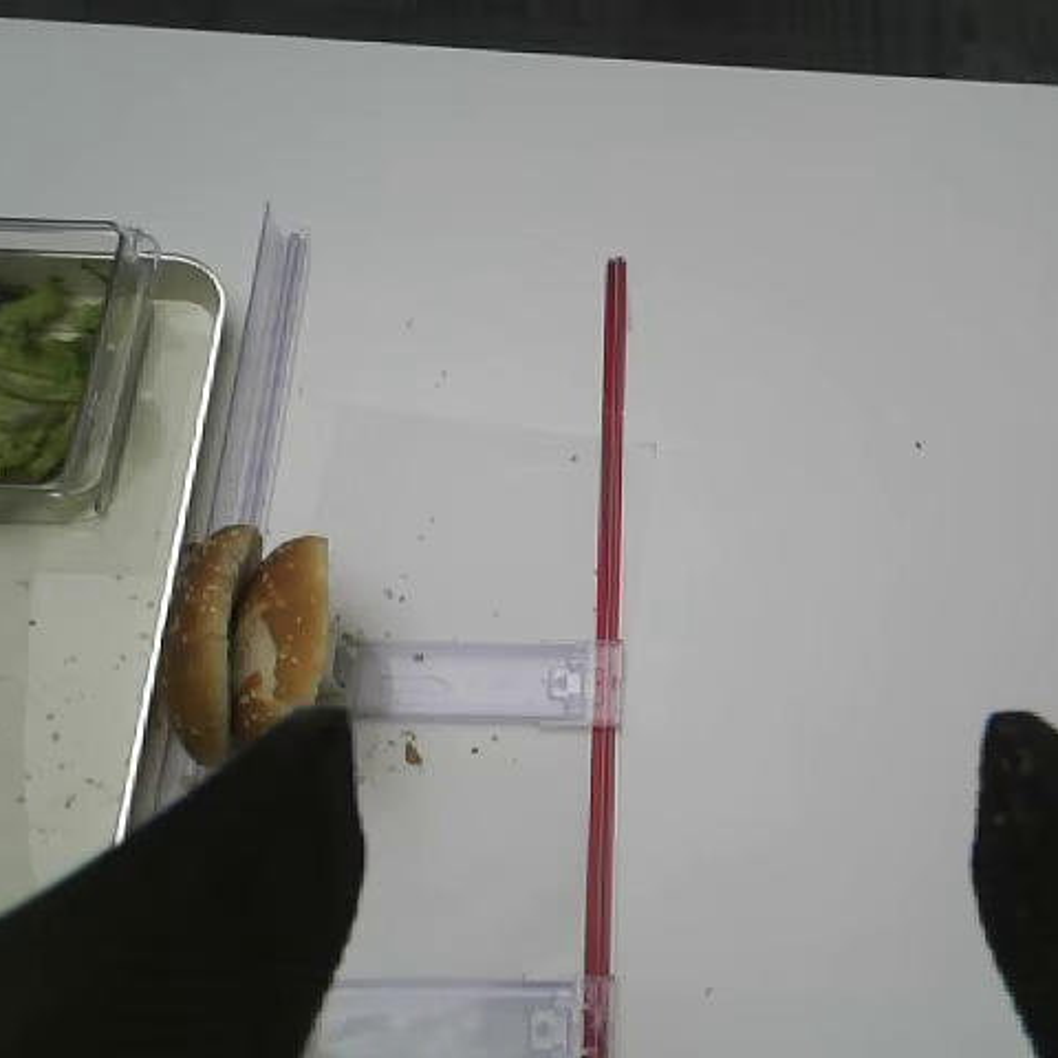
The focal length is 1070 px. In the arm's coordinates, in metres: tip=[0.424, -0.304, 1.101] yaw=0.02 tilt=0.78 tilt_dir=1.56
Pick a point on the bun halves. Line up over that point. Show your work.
Bun halves: at (245, 640)
Spot straight below the gripper: (636, 913)
Offset right in the picture ~ -0.143 m
Offset up in the picture ~ 0.090 m
Picture right, in the arm's axes = (cos(yaw), sin(yaw)) = (cos(0.02), sin(0.02)) = (1.000, 0.020)
Picture up, in the arm's axes = (-sin(yaw), cos(yaw)) = (-0.020, 1.000)
Move = offset right * picture right + offset up * picture up = -0.143 * (1.000, 0.020) + 0.090 * (-0.020, 1.000) = (-0.145, 0.087) m
Goal = tip + move = (0.424, -0.304) + (-0.145, 0.087) = (0.279, -0.217) m
Length of the move = sqrt((-0.145)**2 + 0.087**2) = 0.169 m
Lined up already (within 0.02 m)? 0.169 >= 0.02, so no
